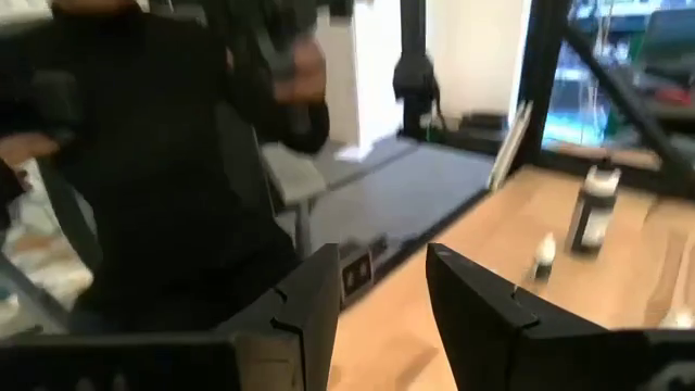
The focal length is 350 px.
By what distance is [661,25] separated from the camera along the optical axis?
7.754 ft

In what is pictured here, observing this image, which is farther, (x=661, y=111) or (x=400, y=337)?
(x=661, y=111)

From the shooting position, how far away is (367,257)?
0.350m

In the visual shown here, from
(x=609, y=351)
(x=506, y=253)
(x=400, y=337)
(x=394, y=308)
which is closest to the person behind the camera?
(x=609, y=351)

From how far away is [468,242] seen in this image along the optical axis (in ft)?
1.414

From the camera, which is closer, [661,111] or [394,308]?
[394,308]

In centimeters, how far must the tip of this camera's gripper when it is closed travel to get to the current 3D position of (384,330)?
23.3

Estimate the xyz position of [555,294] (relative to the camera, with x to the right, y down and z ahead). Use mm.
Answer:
(198, 97, 346)

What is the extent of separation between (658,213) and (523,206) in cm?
16.8

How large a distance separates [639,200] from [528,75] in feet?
0.811

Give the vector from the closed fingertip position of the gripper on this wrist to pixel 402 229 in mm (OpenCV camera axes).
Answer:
(53, 26, 359)

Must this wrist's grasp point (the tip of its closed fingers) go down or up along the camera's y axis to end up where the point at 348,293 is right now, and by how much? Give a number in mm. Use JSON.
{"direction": "down", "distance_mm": 75}

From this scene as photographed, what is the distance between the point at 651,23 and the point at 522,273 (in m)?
3.015

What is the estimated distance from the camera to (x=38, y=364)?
3.6cm

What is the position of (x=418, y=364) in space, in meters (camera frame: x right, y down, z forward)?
(0.052, 0.136, 0.285)

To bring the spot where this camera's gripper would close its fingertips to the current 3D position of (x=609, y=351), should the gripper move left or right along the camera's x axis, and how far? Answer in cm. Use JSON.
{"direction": "right", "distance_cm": 1.8}

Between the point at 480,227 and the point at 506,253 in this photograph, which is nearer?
the point at 506,253

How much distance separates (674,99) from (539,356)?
898 mm

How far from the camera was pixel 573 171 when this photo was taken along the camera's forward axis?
0.576 m

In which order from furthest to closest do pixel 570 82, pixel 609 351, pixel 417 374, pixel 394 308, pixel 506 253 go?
pixel 570 82 → pixel 506 253 → pixel 394 308 → pixel 417 374 → pixel 609 351

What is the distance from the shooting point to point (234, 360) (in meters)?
0.035

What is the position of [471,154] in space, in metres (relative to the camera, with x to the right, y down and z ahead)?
(0.229, -0.081, 0.688)

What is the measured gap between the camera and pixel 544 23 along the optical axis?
20.86 inches

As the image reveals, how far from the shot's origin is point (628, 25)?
8.551 ft

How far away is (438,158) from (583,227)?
0.339 m

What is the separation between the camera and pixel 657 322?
31.0cm

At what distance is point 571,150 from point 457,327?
2.120 feet
